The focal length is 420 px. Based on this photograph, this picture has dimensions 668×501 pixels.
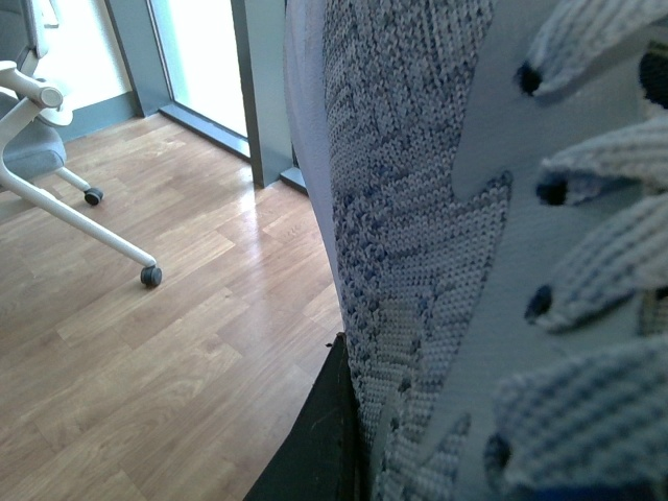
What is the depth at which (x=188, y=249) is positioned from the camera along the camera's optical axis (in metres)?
1.17

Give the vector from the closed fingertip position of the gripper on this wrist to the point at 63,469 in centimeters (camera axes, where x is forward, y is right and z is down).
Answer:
(62.1, -48.3, 35.1)

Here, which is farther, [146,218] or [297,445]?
[146,218]

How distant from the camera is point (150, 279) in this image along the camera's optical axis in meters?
1.04

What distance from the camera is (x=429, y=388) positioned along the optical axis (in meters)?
0.06

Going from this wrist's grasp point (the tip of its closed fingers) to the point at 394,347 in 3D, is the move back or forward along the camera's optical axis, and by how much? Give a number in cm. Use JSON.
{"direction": "back", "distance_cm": 2.9}

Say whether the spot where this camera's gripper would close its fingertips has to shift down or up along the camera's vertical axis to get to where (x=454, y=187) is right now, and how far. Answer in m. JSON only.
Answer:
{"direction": "up", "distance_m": 0.032}

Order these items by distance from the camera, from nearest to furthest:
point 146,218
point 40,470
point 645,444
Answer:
point 645,444
point 40,470
point 146,218

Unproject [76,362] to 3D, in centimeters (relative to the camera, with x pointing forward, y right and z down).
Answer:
(88.8, -55.3, 22.9)

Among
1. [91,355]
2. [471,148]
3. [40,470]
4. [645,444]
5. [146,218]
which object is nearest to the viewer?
[645,444]

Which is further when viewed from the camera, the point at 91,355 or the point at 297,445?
the point at 91,355

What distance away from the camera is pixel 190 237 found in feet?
3.96

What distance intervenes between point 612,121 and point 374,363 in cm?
5.2

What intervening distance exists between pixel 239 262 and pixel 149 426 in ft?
1.55

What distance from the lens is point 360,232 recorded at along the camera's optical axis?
7.8cm

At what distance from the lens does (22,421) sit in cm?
79.0

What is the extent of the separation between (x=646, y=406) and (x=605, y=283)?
0.01 metres

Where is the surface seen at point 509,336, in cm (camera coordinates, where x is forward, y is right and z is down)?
(5.5, 2.4, 1.1)

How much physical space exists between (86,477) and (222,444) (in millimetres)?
232

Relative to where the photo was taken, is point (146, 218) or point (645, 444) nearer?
point (645, 444)

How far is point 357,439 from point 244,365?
866mm

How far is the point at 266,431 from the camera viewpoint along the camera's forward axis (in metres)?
0.77

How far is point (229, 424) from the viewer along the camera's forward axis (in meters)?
0.78

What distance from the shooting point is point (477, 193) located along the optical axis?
6.3 centimetres

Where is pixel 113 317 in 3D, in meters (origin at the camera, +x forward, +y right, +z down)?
(0.982, -0.523, 0.146)

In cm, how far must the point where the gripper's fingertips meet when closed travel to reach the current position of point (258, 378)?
81.2
